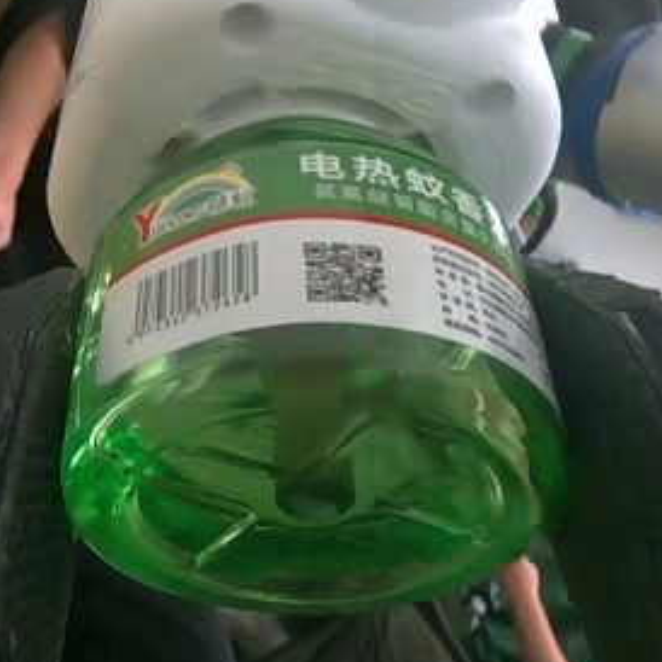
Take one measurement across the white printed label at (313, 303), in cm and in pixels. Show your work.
Real size ≈ 3.5 cm
Endpoints: (107, 294), (532, 313)
Size in the image = sqrt((532 - 107)^2 + (313 - 294)^2) = 425 px
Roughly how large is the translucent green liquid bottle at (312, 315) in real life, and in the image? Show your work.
Real size ≈ 4.3 cm
Endpoints: (312, 122), (312, 610)
Size in the image = 610 - 122 = 488 px
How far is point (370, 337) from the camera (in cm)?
6.7
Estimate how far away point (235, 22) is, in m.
0.091
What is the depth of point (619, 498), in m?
0.071
